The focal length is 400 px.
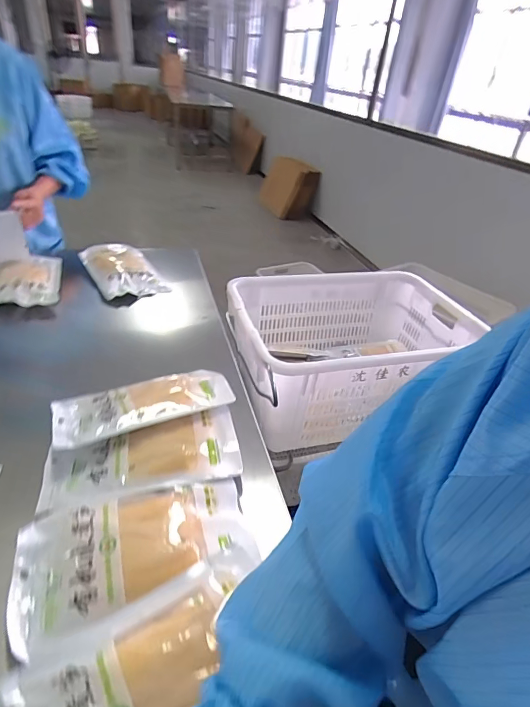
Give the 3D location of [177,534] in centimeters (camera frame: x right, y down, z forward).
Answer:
(-9.8, 20.4, 45.4)

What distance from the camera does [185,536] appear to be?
0.456m

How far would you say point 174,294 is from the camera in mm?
1439

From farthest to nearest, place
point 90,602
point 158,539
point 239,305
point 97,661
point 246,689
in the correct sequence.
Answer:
point 239,305 > point 158,539 > point 90,602 > point 97,661 > point 246,689

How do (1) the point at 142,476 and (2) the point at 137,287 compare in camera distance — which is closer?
(1) the point at 142,476

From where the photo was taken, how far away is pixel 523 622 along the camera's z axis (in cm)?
19.0

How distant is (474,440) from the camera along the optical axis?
195 mm

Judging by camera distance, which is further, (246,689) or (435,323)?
(435,323)

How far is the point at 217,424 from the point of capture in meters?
0.605

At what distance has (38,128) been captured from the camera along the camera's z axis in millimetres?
1032

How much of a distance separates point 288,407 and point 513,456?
67.4cm

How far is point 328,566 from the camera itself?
0.275 m

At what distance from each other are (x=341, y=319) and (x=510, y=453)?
44.47 inches

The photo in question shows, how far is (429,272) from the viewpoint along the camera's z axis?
2.163 m

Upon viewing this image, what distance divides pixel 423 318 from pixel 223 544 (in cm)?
98.7

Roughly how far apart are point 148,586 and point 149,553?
0.033 meters

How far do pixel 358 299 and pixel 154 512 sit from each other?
97.6cm

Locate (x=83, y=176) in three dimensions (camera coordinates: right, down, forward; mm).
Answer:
(-518, -505, 1149)

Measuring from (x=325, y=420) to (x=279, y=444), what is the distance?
0.130 m

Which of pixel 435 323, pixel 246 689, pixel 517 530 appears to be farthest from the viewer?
pixel 435 323

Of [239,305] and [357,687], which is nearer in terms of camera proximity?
[357,687]

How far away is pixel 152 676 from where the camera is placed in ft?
1.142

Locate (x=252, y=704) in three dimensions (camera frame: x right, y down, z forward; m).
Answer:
(-0.008, 0.215, 0.247)
